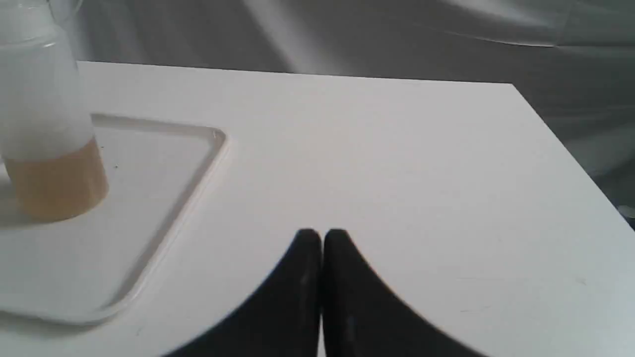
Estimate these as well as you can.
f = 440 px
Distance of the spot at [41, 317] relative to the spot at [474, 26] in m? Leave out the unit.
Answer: 0.687
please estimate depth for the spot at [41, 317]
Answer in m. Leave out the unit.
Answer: 0.268
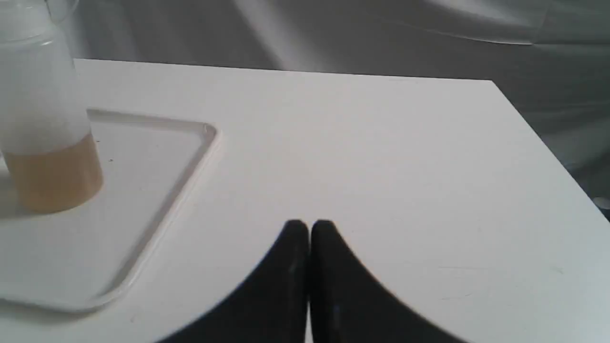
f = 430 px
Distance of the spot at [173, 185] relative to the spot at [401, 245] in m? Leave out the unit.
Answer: 0.202
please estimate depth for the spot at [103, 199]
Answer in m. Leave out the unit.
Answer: 0.360
